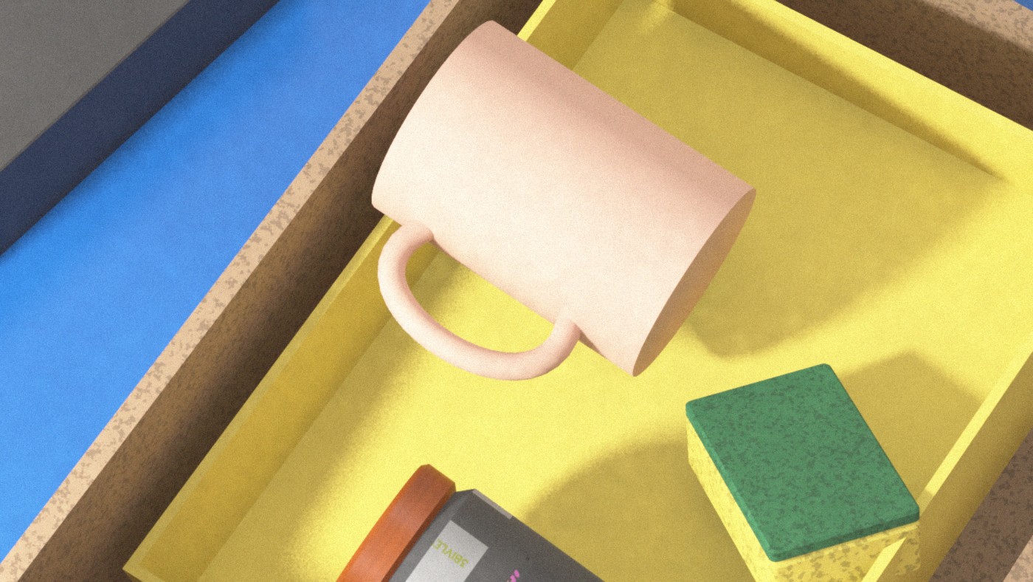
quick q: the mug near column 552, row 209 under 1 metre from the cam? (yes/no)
no
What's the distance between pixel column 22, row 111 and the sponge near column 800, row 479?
About 0.34 metres apart.
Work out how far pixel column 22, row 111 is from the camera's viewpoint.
1.47 metres from the camera.
